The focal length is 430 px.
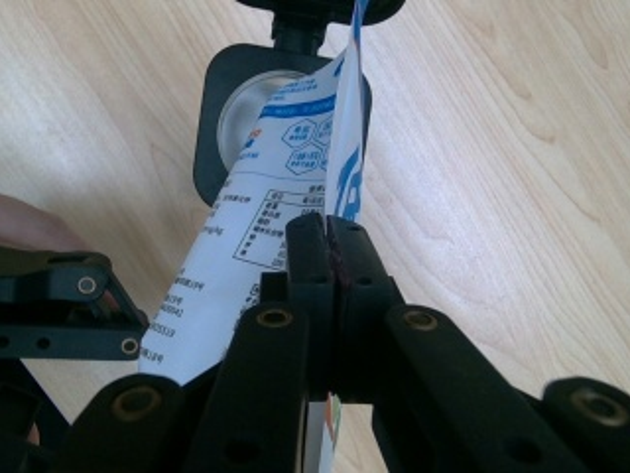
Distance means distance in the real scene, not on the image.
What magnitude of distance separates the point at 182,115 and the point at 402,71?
0.462 ft

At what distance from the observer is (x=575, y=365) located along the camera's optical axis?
0.310m

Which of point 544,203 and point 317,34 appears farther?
point 544,203

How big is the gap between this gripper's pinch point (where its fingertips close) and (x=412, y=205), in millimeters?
182

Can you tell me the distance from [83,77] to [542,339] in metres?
0.342

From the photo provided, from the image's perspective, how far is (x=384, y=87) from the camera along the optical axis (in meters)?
0.274

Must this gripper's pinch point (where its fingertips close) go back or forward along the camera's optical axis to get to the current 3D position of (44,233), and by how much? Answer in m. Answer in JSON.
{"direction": "forward", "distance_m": 0.036}

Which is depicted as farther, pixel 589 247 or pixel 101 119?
pixel 589 247

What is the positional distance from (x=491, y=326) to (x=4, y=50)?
34.9cm

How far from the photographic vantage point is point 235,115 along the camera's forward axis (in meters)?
0.182

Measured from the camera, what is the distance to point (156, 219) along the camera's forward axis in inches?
10.06

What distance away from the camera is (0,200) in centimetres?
14.7

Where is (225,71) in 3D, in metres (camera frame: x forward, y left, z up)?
(0.178, 0.038, 0.069)

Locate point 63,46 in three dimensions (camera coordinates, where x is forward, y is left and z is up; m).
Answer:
(0.241, 0.148, 0.112)

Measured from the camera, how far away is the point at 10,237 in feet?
0.474

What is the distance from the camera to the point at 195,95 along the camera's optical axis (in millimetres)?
255

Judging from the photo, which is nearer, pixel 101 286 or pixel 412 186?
pixel 101 286

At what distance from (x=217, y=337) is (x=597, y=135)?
0.983 ft

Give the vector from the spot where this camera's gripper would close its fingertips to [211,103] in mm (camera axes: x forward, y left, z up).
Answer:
(65, 45, 63)

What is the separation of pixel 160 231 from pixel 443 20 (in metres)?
0.223

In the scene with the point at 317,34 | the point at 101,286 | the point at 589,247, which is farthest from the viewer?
the point at 589,247

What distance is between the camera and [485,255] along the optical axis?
0.960ft

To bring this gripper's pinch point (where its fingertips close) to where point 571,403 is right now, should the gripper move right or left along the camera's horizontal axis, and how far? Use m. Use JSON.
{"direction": "right", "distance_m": 0.032}

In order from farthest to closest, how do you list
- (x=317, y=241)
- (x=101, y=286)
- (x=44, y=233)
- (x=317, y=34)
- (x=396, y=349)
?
1. (x=317, y=34)
2. (x=44, y=233)
3. (x=101, y=286)
4. (x=317, y=241)
5. (x=396, y=349)

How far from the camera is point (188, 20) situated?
9.90 inches

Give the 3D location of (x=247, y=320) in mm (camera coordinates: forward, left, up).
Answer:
(72, 12, -14)

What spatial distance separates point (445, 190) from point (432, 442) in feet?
0.802
